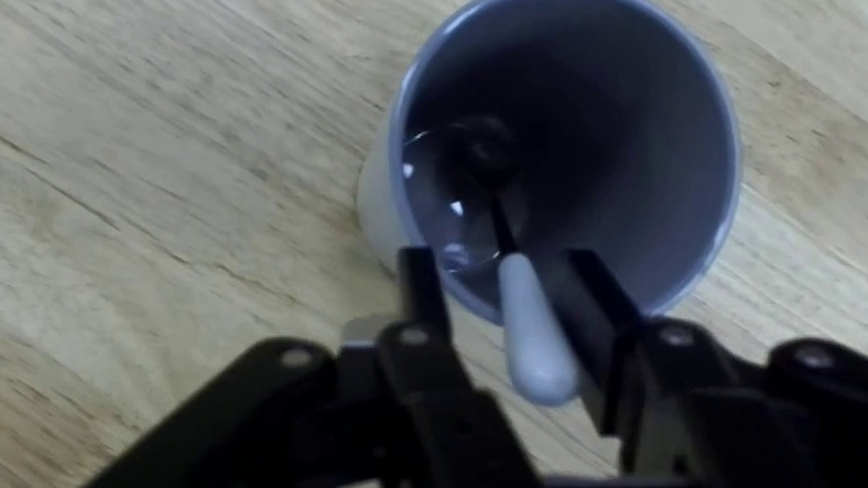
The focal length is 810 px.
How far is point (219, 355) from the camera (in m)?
0.299
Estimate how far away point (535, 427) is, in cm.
31.1
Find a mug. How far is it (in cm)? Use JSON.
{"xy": [556, 63], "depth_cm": 23.3}
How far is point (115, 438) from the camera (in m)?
0.293
